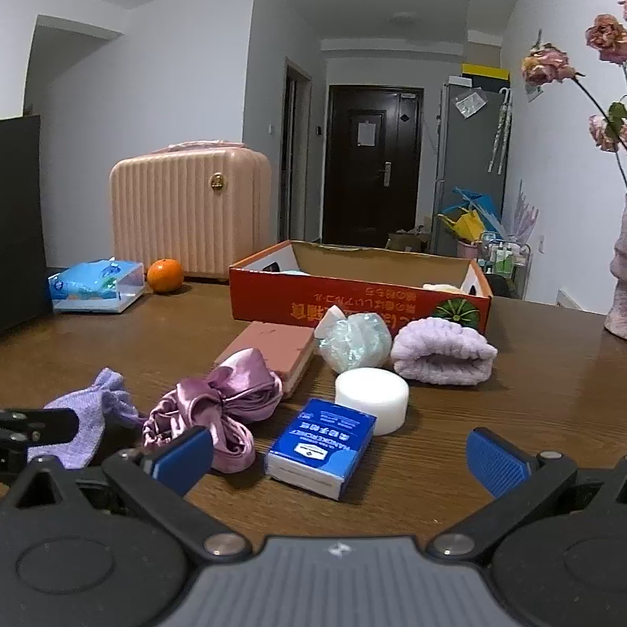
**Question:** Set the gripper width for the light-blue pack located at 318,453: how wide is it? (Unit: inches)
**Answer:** My estimate is 2.2 inches.

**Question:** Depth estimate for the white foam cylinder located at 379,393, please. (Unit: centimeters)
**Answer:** Roughly 30.3 centimeters from the viewpoint.

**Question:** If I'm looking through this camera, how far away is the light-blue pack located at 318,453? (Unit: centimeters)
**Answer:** It's 24.0 centimeters away.

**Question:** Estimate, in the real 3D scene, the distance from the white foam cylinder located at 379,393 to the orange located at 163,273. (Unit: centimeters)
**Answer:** They're about 45.6 centimeters apart.

